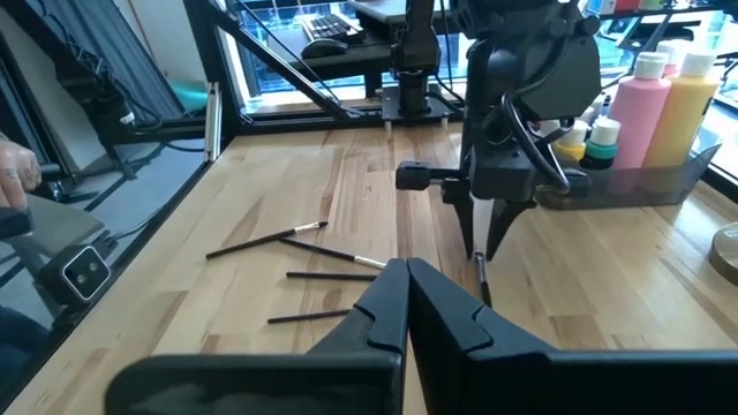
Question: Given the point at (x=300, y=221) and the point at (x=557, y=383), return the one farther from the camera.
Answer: The point at (x=300, y=221) is farther.

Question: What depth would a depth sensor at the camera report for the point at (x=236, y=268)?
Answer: About 0.416 meters from the camera.

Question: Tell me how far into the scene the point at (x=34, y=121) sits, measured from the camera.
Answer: About 2.214 meters from the camera.

